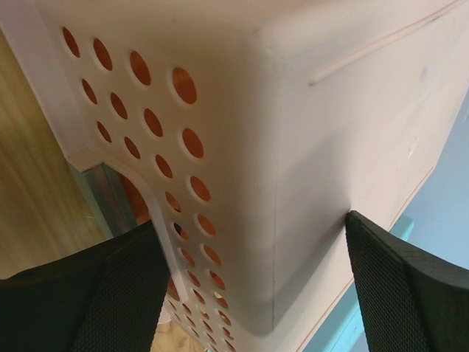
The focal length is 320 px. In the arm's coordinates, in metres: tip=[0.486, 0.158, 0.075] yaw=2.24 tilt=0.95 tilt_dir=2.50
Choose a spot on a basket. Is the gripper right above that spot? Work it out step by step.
Basket: at (267, 108)
Spot straight below the gripper: (261, 216)
Gap right in the image ≈ -0.032 m
Gap up in the image ≈ 0.076 m
Image right, in the arm's axes = (cos(yaw), sin(yaw)) = (cos(2.24), sin(2.24)) = (-0.620, 0.784)
Image up, in the arm's axes = (-sin(yaw), cos(yaw)) = (-0.784, -0.620)
Move = gap right × image right + gap up × image up = -0.032 × (-0.620, 0.784) + 0.076 × (-0.784, -0.620) = (-0.040, -0.072) m
Target = tip + move = (0.486, 0.158) + (-0.040, -0.072) = (0.446, 0.086) m
Distance to move = √((-0.040)² + (-0.072)²) = 0.082 m
Lined up (within 0.02 m)? 0.082 ≥ 0.02, so no
